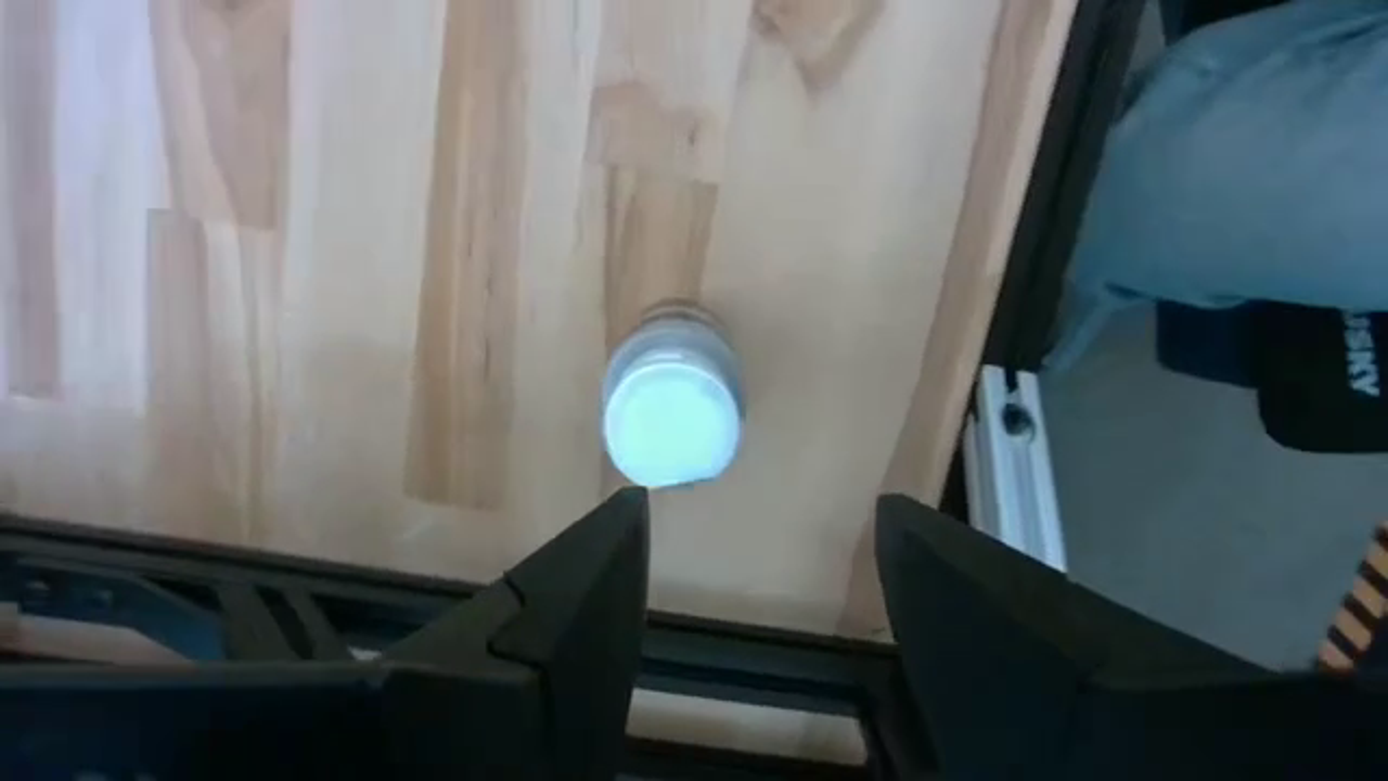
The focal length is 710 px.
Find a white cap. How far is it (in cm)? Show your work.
Pixel: (673, 419)
Endpoints: (603, 419), (738, 419)
Size in the image = 738 - 603 = 135 px
Actual size ≈ 2.7 cm
Distance from the camera = focal length * actual size / size in the image = 710 * 2.7 / 135 = 14.2 cm
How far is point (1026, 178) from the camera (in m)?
0.223
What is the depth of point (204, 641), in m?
0.215
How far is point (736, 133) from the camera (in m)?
0.217
